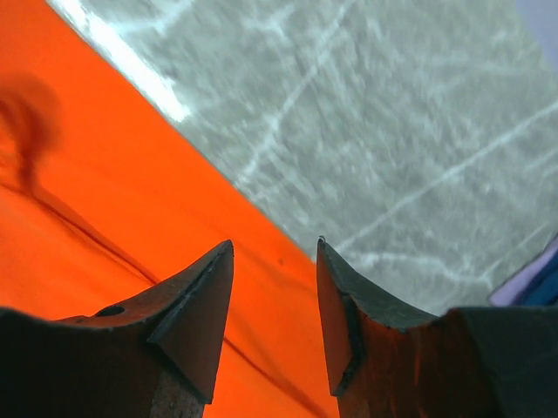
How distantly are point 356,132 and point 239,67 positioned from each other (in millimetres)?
114

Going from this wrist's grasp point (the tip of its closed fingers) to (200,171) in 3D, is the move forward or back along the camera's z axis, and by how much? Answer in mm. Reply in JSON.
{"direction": "forward", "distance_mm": 126}

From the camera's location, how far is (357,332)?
0.211 ft

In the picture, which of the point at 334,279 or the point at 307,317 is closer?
the point at 334,279

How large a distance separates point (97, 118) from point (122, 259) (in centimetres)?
10.8

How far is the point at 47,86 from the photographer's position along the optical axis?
0.792ft

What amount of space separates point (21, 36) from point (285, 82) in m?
0.190

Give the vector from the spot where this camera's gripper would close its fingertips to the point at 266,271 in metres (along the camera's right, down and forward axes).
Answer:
(-0.012, 0.037, 0.151)

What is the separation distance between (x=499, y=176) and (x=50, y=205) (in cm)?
40.4

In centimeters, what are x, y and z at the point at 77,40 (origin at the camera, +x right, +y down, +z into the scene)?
(-15.0, -12.0, 24.4)

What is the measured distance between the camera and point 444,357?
36mm

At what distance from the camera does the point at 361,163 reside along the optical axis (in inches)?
12.20

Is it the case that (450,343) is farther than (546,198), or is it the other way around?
(546,198)

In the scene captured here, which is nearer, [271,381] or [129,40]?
[129,40]

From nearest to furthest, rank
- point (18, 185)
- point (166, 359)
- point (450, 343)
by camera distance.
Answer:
point (450, 343), point (166, 359), point (18, 185)

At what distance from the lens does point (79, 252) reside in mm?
258

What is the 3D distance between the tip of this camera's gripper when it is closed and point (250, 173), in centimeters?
14.8

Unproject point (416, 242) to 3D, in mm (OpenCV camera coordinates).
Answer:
(127, 34, 334)

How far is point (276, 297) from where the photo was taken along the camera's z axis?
0.306m

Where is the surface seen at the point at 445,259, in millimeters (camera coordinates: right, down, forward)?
(160, 52, 344)

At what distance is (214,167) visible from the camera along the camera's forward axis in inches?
11.04

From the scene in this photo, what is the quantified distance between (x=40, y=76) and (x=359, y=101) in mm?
246

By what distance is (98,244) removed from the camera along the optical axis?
0.855ft

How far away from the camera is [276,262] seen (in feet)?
0.991

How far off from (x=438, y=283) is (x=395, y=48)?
0.230m

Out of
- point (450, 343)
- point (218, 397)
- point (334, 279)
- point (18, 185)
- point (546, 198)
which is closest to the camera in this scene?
point (450, 343)

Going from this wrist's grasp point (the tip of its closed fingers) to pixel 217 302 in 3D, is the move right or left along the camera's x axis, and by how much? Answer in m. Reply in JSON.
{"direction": "left", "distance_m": 0.018}
